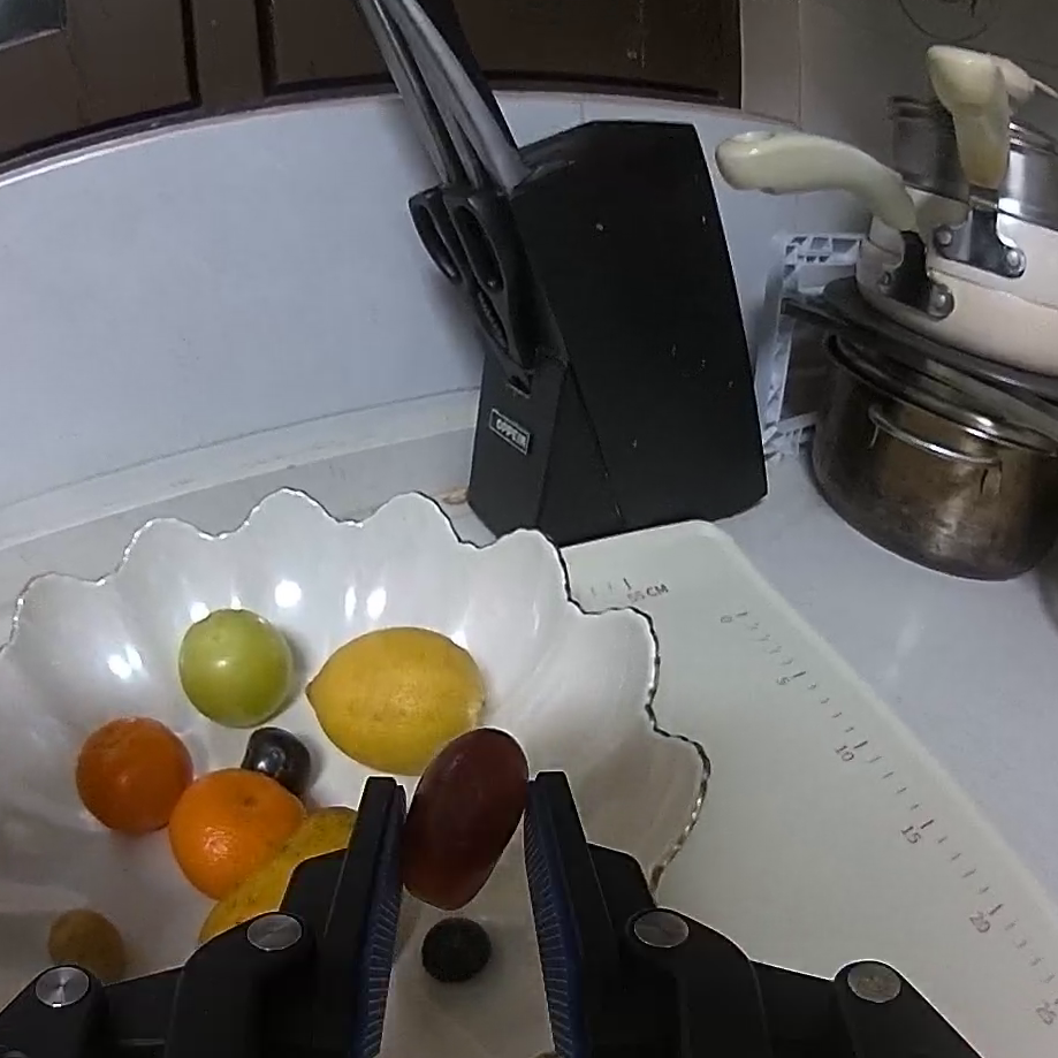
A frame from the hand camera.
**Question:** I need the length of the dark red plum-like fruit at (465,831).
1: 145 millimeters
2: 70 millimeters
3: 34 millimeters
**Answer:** 3

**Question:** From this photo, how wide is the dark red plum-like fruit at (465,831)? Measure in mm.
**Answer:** 19 millimeters

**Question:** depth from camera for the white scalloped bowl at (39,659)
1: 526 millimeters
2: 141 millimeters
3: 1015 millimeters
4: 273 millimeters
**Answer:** 4

